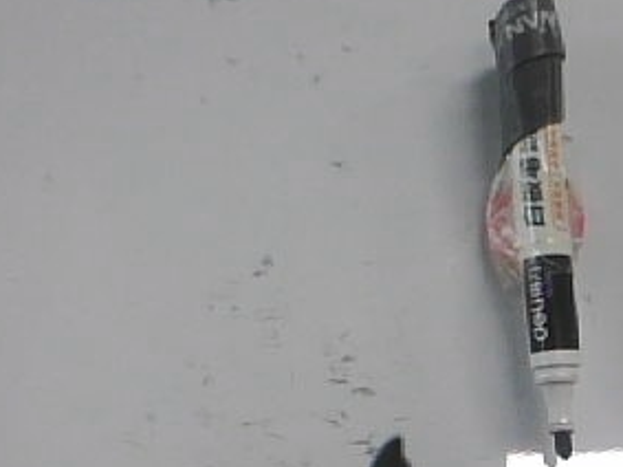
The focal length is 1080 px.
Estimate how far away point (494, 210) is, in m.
0.33
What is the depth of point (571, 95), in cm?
34.4
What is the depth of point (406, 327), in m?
0.33
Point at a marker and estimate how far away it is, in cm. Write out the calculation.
Position in the image: (542, 225)
Edges: (489, 232), (583, 222)
Size in pixels = √((583 - 489)² + (232 - 222)²) = 95 px
Physical size ≈ 2.8 cm
Distance from the camera = focal length × physical size / size in pixels = 1080 × 2.8 / 95 = 31.8 cm
